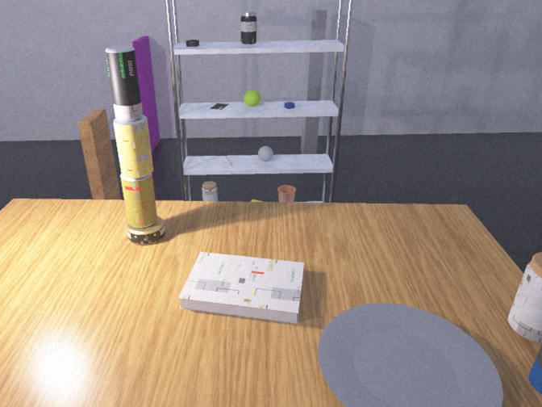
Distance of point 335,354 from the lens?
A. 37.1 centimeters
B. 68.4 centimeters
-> B
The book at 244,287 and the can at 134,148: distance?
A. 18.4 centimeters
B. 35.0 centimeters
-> B
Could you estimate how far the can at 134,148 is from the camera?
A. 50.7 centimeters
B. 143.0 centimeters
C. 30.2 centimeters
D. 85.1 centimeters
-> D
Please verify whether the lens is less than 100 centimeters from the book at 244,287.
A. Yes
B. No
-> A
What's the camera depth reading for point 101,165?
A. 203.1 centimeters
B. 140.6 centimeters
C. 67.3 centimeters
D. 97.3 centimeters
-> A
